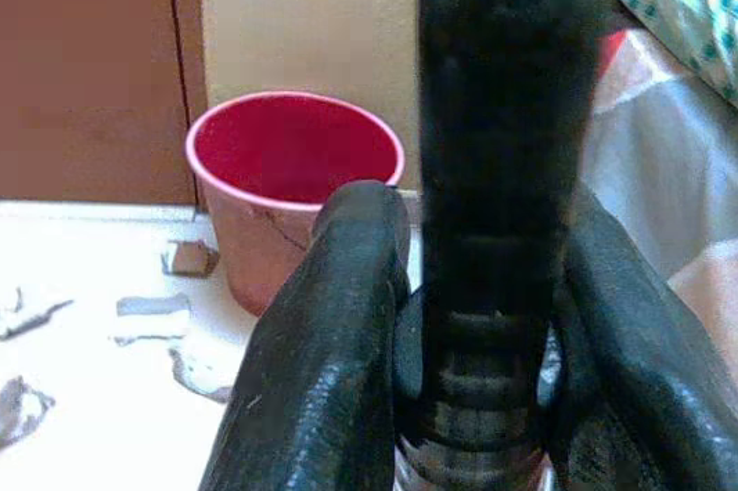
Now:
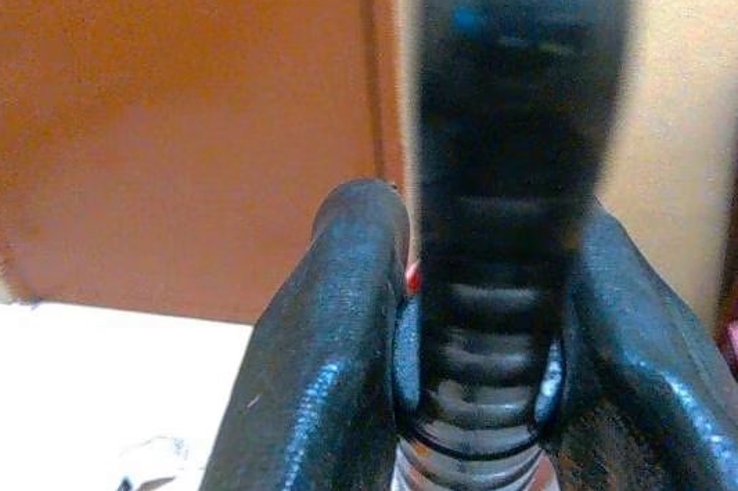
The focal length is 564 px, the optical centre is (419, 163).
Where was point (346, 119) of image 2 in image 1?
out of view
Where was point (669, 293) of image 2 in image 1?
on the gripper
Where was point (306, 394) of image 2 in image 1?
on the gripper
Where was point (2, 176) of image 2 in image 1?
out of view
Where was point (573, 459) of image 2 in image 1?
on the gripper
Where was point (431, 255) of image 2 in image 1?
on the gripper
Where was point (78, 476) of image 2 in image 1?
out of view
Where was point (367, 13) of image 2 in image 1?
out of view
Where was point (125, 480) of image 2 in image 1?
out of view
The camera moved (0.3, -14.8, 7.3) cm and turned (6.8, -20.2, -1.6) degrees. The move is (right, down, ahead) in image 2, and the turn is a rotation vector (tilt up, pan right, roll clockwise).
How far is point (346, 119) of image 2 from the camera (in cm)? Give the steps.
Same point in image 1: out of view, so can't triangulate
Estimated depth ≈ 79.2 cm
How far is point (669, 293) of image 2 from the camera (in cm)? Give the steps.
Same point in image 1: it moves with the camera, so can't triangulate
Estimated depth ≈ 6.7 cm
